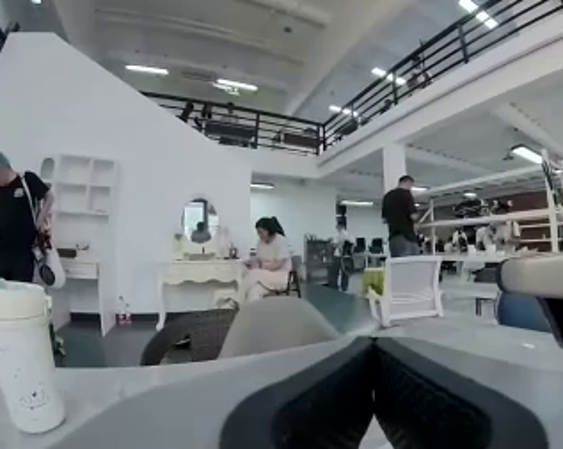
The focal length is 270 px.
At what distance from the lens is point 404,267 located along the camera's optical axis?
180.5 cm

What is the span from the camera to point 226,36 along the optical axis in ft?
19.462

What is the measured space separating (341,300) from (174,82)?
7574 millimetres

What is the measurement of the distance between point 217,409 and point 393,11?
544.8 cm

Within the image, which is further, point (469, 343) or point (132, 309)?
point (132, 309)

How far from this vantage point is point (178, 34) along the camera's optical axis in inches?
238.67

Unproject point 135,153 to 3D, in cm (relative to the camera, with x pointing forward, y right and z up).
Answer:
(323.9, -181.0, 82.2)

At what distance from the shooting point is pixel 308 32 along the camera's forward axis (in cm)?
577.1

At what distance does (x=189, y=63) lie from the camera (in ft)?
23.139

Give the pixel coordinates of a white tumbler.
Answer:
(22, 354)

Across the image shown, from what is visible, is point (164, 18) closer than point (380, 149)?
No

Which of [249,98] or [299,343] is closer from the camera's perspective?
[299,343]

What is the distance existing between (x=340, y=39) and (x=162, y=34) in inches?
178.45

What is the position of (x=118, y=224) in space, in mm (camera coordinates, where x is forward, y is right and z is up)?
(3145, -1928, -20)

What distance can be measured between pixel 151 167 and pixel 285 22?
192.26 inches

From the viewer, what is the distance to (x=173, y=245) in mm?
3361

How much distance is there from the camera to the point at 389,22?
381.7cm

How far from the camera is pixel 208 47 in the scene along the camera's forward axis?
21.424 ft
